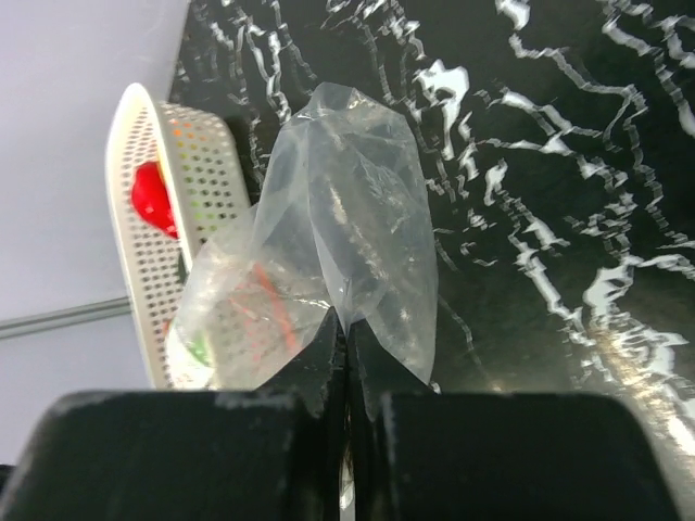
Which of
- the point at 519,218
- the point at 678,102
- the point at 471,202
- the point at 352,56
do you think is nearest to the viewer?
the point at 678,102

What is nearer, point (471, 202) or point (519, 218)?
point (519, 218)

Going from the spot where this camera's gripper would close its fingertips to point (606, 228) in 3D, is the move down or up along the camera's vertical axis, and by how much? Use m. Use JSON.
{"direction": "up", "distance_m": 0.036}

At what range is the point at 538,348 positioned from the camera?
0.735 ft

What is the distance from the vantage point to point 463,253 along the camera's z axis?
0.251 meters

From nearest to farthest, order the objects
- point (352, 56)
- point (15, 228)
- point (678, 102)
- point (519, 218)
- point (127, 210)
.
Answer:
point (678, 102) < point (519, 218) < point (352, 56) < point (127, 210) < point (15, 228)

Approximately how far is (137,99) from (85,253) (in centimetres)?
48.6

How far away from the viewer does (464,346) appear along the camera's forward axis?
0.261 metres

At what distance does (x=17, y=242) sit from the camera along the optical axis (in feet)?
2.259

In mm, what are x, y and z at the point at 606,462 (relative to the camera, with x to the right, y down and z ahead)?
(19, 14, 31)

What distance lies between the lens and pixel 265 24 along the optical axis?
0.373 meters

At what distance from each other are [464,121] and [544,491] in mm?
235

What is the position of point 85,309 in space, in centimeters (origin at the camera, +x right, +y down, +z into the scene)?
(-58.5, 9.8, 92.5)

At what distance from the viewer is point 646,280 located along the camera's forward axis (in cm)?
18.2

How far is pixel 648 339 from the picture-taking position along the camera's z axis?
18.4 centimetres

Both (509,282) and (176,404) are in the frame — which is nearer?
(176,404)

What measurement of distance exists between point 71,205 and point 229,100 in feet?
1.320

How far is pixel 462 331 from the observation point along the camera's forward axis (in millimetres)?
261

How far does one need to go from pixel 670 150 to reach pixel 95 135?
0.652 metres

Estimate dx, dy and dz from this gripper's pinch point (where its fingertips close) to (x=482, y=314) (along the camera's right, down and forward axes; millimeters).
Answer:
(78, 9, 98)

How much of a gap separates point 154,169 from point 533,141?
16.40 inches

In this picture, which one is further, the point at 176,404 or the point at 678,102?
the point at 678,102

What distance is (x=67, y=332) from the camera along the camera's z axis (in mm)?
893

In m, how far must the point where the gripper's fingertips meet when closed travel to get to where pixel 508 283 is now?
0.121

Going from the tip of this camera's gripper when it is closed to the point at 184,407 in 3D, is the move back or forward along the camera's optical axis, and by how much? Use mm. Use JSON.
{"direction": "back", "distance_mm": 115}

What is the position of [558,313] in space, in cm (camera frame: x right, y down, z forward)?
(10.4, 2.4, 21.3)

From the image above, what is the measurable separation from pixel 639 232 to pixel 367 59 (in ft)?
0.653
